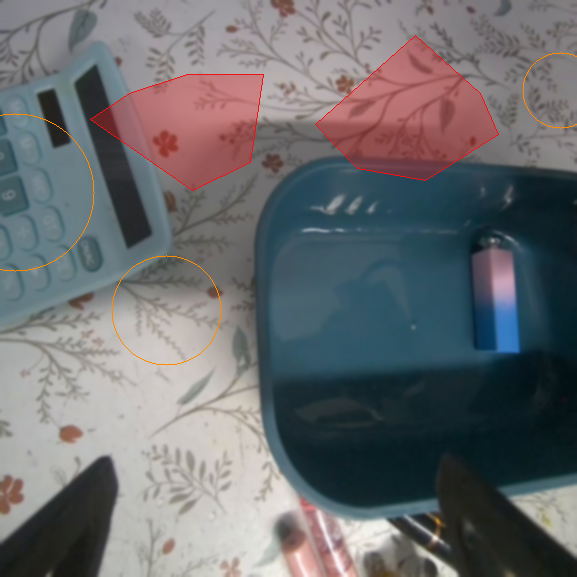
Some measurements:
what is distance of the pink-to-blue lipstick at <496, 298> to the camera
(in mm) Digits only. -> 223
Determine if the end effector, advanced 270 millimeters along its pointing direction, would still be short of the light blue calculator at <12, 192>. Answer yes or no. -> No
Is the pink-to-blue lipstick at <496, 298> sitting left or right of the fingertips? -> right
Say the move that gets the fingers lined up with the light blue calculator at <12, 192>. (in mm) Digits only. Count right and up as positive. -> -142, 52
